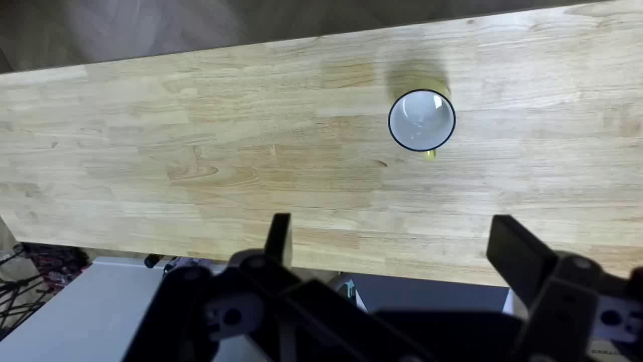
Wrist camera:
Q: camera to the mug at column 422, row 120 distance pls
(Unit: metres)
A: About 0.619m.
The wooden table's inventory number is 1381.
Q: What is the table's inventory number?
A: 1381
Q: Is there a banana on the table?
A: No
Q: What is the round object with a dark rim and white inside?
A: A mug
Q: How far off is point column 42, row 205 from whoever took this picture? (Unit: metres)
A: About 1.068m.
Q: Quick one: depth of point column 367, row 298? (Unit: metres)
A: About 1.176m.
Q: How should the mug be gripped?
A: Gently, by its rim or sides
